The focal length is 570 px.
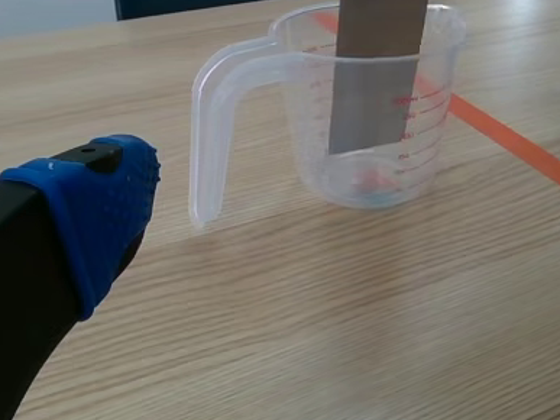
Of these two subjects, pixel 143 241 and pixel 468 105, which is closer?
pixel 143 241

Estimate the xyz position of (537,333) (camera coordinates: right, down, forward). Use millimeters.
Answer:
(100, 48, 216)

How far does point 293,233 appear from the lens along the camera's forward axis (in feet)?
0.92

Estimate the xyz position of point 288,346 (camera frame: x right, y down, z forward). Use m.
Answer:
(0.004, 0.052, 0.222)

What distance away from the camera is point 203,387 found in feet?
0.69

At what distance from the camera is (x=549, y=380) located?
0.20m

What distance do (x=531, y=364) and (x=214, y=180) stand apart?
0.512 feet

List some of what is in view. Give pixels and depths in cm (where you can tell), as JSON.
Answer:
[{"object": "table", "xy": [297, 393], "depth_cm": 20.5}, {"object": "clear beaker", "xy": [434, 60]}]

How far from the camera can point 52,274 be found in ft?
0.29

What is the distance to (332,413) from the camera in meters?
0.20

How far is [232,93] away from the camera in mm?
249

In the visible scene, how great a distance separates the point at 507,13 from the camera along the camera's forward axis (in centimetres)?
56.0

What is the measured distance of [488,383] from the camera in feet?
0.66

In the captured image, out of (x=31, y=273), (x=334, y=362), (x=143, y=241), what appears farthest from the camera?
(x=143, y=241)

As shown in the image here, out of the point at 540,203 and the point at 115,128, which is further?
the point at 115,128

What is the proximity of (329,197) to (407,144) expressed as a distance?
0.168 ft

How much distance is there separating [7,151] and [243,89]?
0.650ft

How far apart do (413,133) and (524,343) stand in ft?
0.34
